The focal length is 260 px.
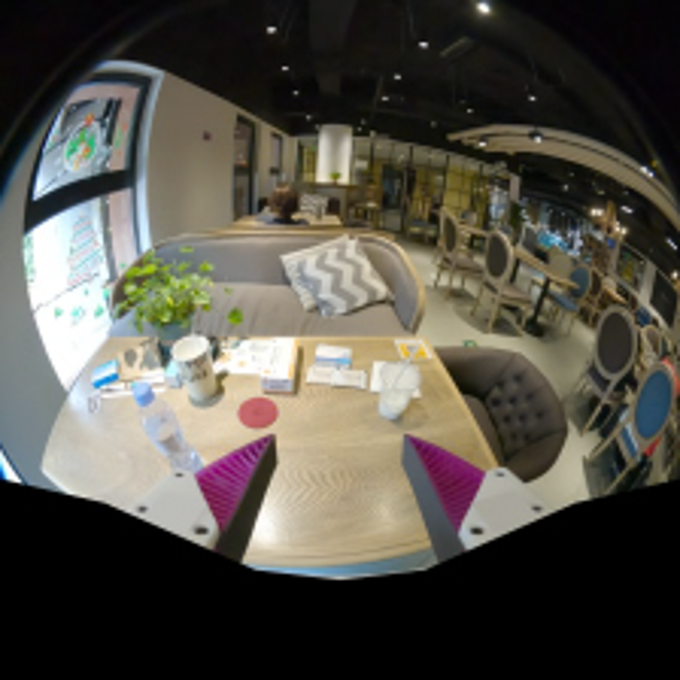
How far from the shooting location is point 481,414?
931mm

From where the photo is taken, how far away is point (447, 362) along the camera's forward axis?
3.159ft

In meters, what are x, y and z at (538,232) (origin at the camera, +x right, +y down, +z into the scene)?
(4.634, -2.500, 4.510)

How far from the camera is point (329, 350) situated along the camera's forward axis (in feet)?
2.380

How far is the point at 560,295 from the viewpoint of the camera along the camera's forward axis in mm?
2348

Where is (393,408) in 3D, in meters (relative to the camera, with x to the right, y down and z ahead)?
(0.110, 0.149, 0.549)

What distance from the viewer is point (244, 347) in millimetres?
738

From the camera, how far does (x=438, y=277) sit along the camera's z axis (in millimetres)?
3265

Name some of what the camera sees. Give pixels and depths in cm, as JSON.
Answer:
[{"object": "sofa cushion", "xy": [341, 277], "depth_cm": 137.6}, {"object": "red coaster", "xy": [259, 411], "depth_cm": 55.3}, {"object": "plant", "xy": [168, 295], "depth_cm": 55.8}, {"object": "table", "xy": [335, 456], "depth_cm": 47.8}, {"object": "armchair", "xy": [511, 402], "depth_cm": 84.1}]

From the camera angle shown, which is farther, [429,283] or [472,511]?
[429,283]

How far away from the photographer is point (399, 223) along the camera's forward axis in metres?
5.742

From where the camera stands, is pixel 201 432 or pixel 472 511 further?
pixel 201 432

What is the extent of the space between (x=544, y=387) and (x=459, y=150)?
613.2 centimetres

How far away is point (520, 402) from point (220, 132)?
3.648 meters

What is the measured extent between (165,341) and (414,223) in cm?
607.8

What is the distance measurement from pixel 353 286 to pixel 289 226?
2.223ft

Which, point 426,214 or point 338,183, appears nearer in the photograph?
point 338,183

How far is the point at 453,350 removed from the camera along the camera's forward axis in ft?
3.220
